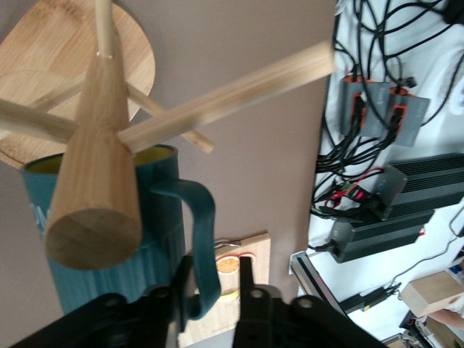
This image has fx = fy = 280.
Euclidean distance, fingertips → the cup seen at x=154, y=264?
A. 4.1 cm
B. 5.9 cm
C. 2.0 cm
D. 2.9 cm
A
